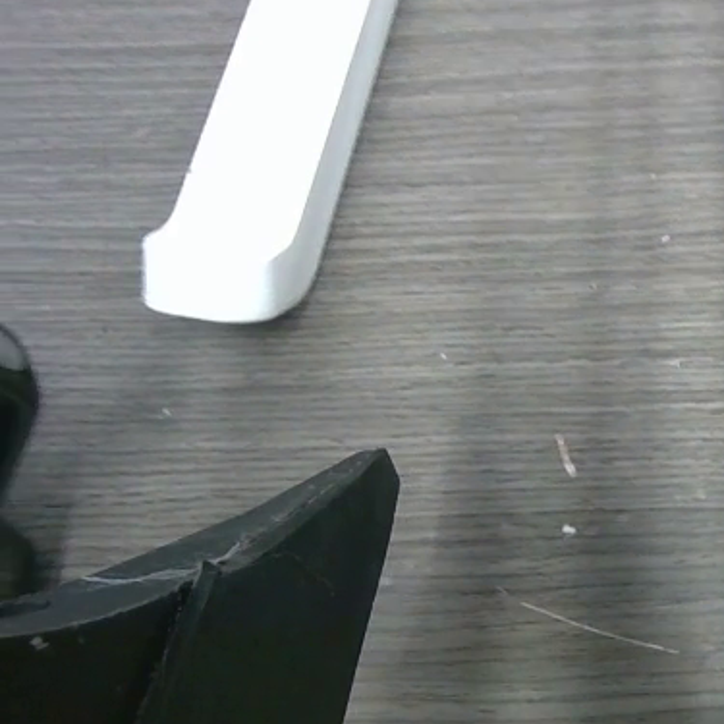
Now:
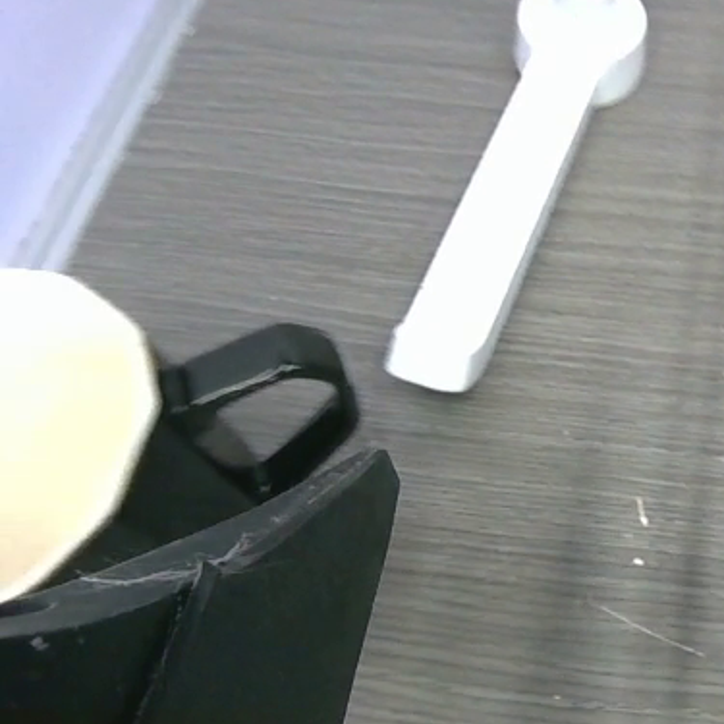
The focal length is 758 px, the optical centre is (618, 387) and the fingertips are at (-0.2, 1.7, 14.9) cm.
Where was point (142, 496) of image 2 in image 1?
out of view
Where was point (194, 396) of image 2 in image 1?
out of view
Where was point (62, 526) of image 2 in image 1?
out of view
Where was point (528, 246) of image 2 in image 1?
[345, 96]
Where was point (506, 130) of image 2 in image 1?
out of view
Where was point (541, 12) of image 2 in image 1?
out of view
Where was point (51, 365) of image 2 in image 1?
out of view
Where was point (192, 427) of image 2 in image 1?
out of view
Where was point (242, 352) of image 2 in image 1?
out of view
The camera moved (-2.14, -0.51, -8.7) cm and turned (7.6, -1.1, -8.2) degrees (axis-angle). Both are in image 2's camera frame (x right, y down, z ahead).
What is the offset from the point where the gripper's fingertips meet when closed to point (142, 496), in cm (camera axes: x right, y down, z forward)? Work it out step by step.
In image 1: out of view, so can't triangulate
Depth: about 16.8 cm
Right of the camera: about -10.7 cm
Down from the camera: about 2.5 cm
From the fingertips = (right, down, depth) - fingertips = (-10.7, 2.5, 16.8) - (-0.2, 1.7, 14.9) = (-10.5, 0.8, 1.9) cm
Between the fingers? no
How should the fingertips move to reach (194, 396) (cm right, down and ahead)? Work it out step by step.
In image 1: out of view, so can't triangulate
Depth: about 17.2 cm
Right of the camera = (x - centre x) * depth / focal length = (194 - 618) * 17.2 / 758 = -9.6 cm
Down from the camera = (y - centre y) * depth / focal length = (396 - 387) * 17.2 / 758 = 0.2 cm
From the fingertips = (right, down, depth) - fingertips = (-9.6, 0.2, 17.2) - (-0.2, 1.7, 14.9) = (-9.4, -1.5, 2.3) cm
Between the fingers? no
